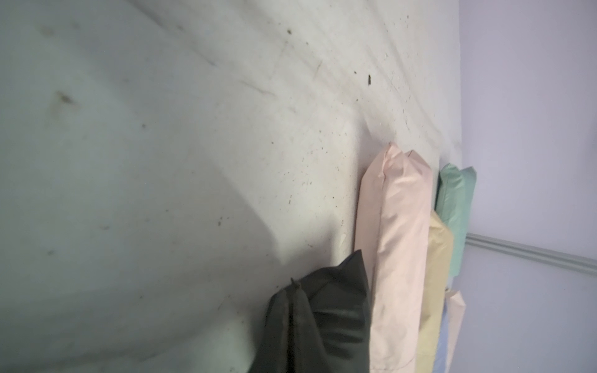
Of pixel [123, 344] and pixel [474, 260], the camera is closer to pixel [123, 344].
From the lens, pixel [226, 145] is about 3.3 inches away.
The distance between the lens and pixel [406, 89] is 8.4 inches.
